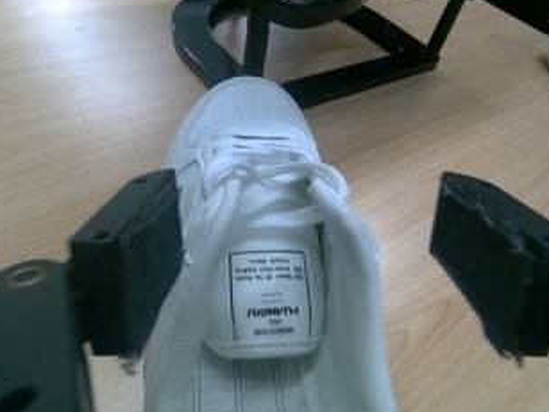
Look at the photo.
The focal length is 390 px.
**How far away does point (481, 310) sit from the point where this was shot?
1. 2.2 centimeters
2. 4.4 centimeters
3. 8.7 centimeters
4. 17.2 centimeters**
3.

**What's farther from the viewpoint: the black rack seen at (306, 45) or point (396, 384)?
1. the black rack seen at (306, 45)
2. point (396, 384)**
1.

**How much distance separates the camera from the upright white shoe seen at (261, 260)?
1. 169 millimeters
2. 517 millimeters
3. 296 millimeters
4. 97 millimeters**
1.

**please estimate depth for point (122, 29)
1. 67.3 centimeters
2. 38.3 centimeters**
2.

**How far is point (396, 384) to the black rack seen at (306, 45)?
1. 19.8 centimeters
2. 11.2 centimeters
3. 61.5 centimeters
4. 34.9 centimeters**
4.

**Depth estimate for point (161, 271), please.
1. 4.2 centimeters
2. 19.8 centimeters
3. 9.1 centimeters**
3.

